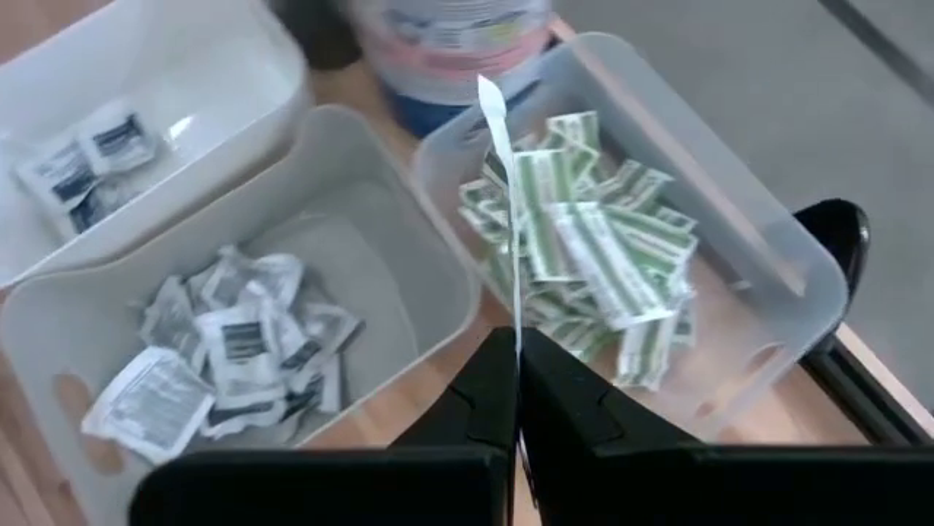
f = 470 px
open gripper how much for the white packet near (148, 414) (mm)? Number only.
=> 48
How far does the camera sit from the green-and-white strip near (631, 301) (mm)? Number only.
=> 230
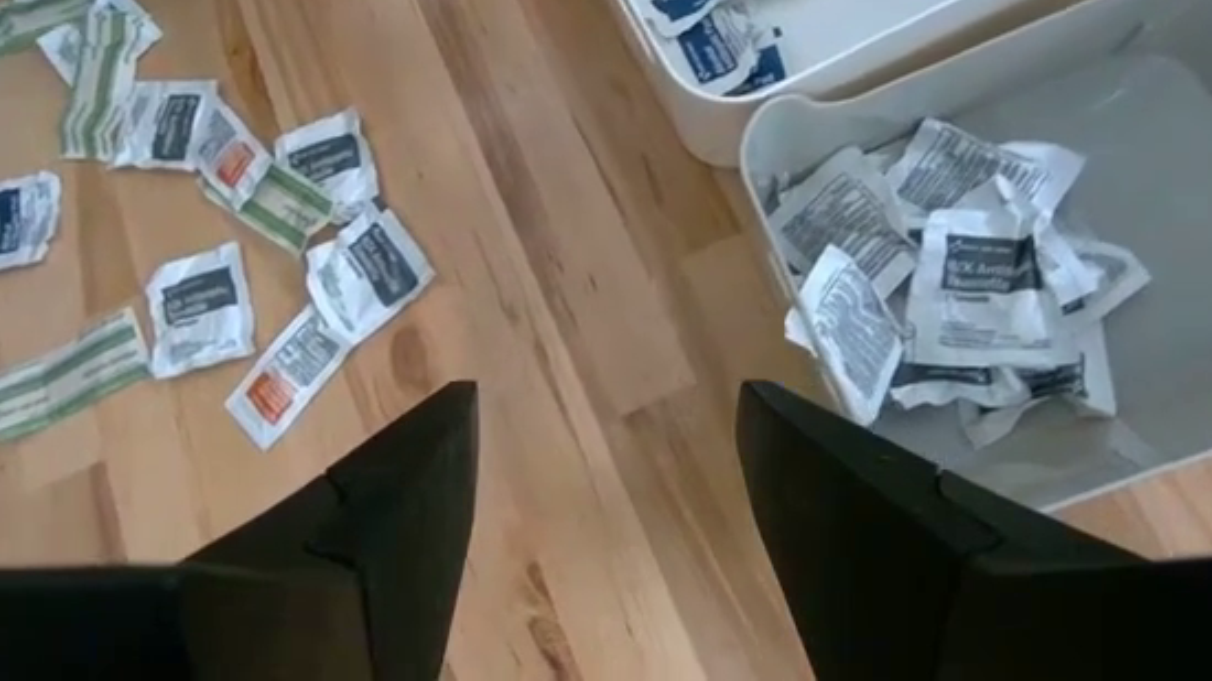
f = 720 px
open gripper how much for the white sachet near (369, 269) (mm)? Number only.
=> 52
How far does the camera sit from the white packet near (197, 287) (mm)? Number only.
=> 338
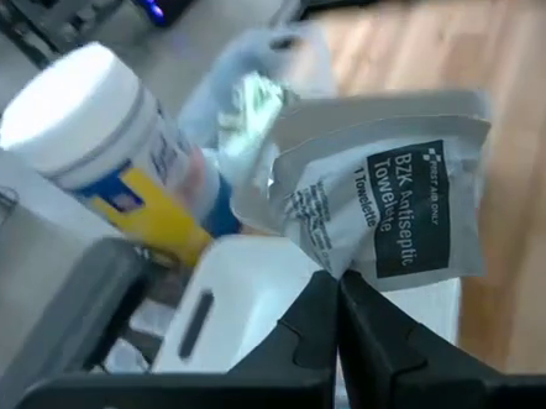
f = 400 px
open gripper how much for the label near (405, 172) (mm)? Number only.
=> 21
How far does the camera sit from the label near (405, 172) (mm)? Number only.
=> 99
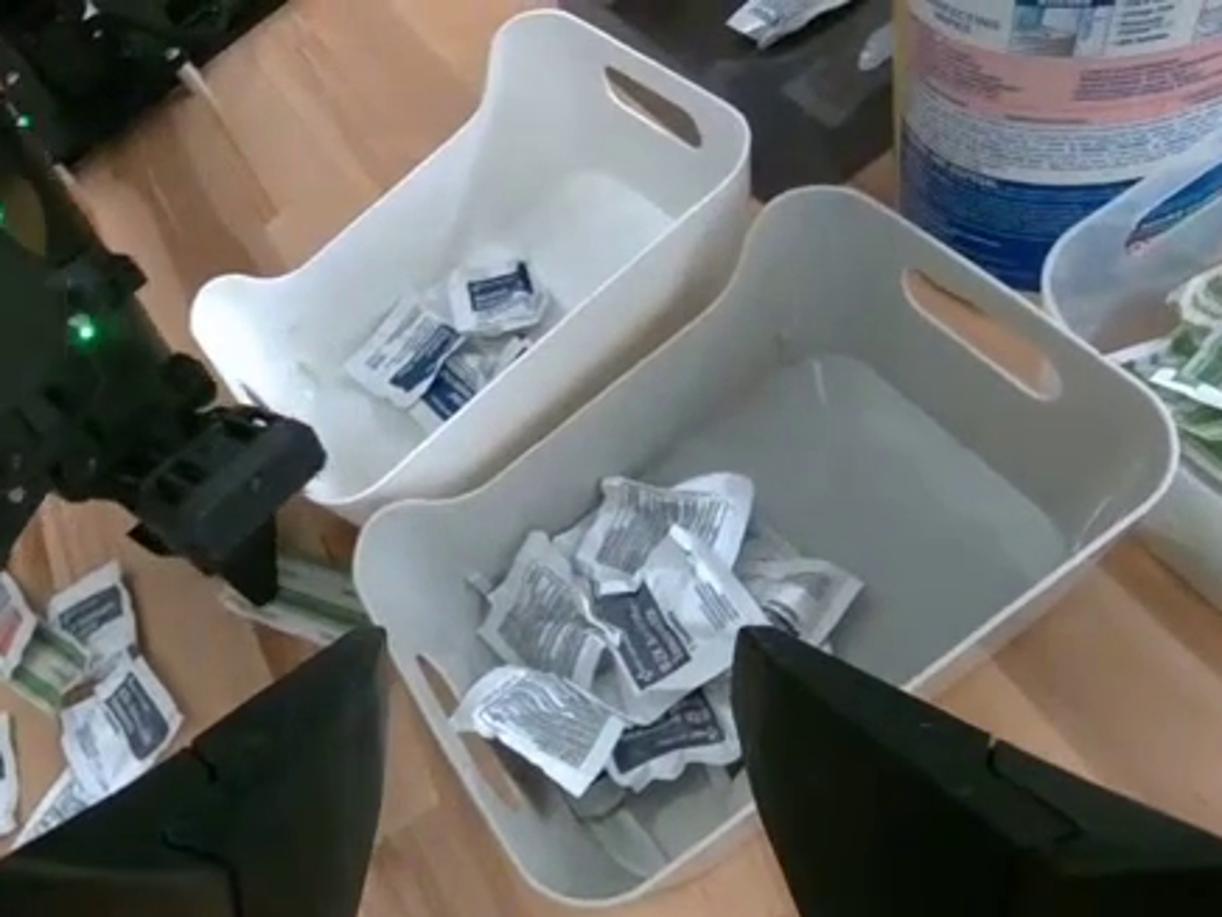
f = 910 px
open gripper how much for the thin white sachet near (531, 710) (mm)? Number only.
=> 45
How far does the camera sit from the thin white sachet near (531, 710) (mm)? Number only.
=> 281
